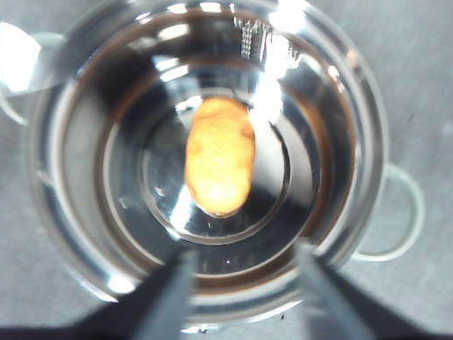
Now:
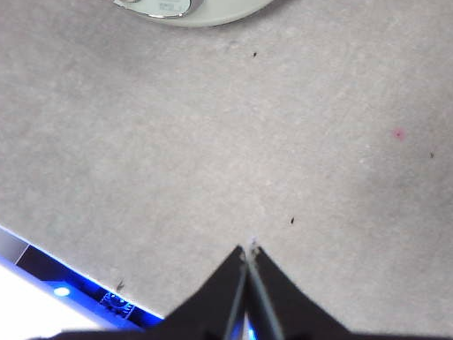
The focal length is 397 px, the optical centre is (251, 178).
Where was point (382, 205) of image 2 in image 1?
out of view
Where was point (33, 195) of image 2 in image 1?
out of view
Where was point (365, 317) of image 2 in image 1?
out of view
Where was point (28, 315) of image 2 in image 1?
out of view
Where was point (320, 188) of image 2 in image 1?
out of view
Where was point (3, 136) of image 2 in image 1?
out of view
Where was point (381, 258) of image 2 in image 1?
out of view
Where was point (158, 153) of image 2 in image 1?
out of view
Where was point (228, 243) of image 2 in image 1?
out of view
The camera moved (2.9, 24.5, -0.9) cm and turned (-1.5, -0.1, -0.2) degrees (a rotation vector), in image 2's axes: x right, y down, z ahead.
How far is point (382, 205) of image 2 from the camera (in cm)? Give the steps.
Match in image 1: out of view, so can't triangulate
Depth ≈ 37.5 cm
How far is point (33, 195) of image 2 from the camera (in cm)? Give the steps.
Match in image 1: out of view, so can't triangulate
Depth ≈ 36.0 cm
